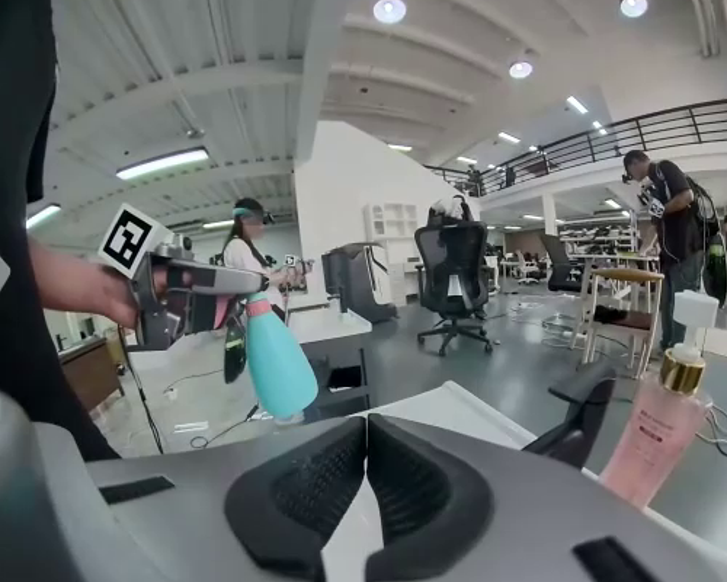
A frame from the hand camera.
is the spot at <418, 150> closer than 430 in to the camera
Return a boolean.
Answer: true
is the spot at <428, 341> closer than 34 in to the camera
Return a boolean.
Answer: false
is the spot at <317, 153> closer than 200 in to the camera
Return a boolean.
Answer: true
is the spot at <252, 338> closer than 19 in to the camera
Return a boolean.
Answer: true
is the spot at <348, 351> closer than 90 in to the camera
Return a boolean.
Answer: true
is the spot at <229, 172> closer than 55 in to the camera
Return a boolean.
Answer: false
